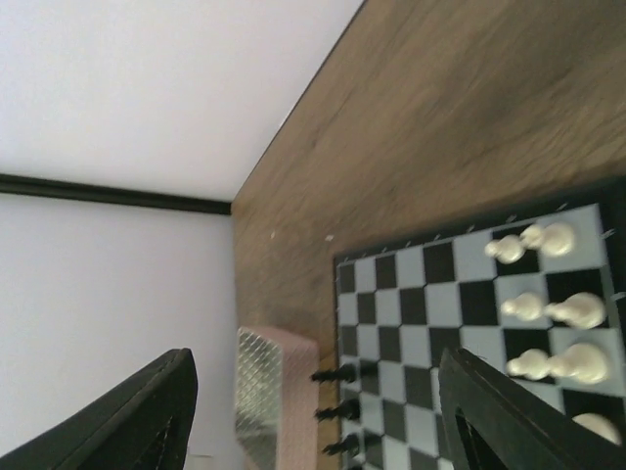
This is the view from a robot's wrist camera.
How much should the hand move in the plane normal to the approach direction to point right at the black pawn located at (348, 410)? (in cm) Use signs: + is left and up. (-3.2, -24.0)
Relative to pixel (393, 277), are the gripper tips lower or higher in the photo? lower
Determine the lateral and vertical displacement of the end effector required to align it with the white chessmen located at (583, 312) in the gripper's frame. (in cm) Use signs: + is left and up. (-13.8, -4.8)
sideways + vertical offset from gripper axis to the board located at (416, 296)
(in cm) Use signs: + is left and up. (-8.2, -10.6)
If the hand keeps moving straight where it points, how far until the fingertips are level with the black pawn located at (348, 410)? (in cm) 19.1
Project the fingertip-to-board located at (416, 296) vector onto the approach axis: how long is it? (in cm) 19.2
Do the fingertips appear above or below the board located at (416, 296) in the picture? below
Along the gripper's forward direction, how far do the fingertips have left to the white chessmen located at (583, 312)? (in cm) 9.0
